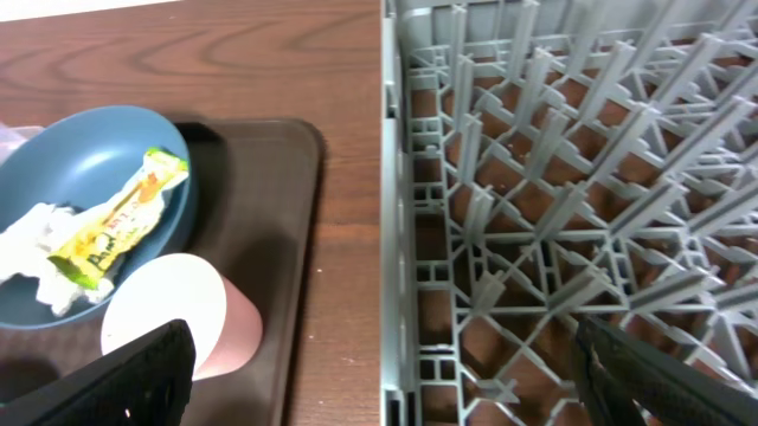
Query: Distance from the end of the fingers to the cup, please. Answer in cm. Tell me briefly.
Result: About 17.9 cm from the cup.
